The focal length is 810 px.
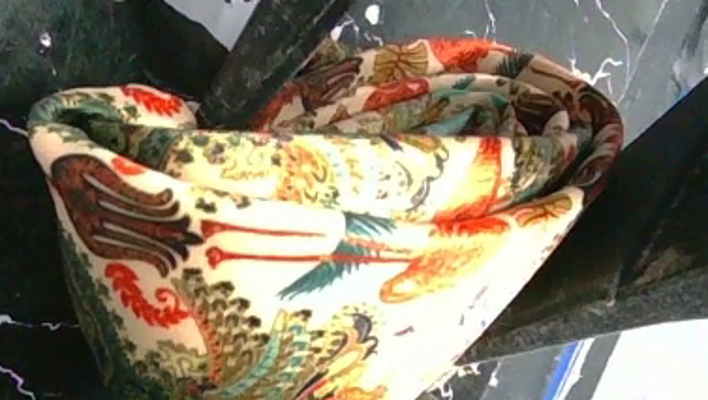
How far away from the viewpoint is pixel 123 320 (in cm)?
8.3

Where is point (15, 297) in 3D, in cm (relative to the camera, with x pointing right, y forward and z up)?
(-5.0, 11.5, -1.4)

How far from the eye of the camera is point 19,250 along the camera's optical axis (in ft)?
0.373

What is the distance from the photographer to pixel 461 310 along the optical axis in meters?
0.091

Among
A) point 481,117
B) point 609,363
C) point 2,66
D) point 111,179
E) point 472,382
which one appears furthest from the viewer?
point 609,363

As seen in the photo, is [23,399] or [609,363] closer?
[23,399]

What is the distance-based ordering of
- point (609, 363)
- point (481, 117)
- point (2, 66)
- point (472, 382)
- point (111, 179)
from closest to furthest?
point (111, 179) < point (2, 66) < point (481, 117) < point (472, 382) < point (609, 363)

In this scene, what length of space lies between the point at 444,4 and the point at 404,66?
1.82 inches

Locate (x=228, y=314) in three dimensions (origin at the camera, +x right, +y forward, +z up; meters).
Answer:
(-0.013, 0.079, -0.011)

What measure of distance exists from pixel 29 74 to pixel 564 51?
7.04 inches

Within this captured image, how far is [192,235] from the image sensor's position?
0.076m

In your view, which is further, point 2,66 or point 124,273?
point 2,66

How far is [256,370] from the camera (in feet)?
0.268

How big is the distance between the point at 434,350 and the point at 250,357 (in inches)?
0.88

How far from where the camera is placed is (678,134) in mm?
120

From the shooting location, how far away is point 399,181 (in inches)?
3.37

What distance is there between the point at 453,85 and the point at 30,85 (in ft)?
0.239

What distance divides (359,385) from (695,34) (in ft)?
1.018

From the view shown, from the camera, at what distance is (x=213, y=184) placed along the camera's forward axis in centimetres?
7.8

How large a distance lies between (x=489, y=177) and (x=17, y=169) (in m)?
0.064

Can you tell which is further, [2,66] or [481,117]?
[481,117]

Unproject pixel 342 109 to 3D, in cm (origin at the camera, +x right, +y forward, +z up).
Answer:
(-0.2, 13.7, 1.5)

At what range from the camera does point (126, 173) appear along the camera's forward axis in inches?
3.02
